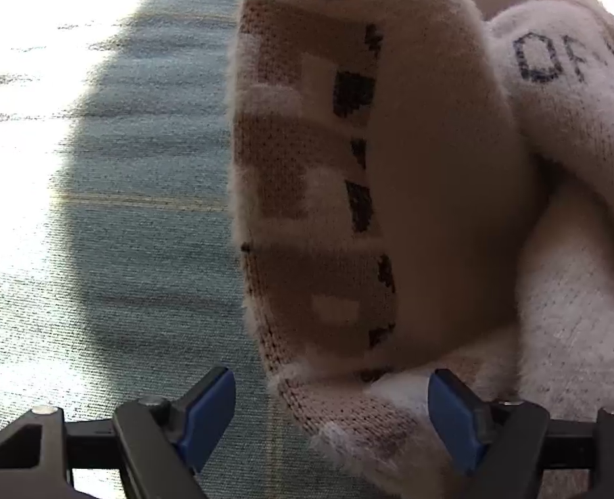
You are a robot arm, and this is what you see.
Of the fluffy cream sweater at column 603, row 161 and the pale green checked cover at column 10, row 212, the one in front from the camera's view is the fluffy cream sweater.
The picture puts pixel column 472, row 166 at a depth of 7.3 inches.
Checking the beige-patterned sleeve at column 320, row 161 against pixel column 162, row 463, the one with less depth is pixel column 162, row 463.
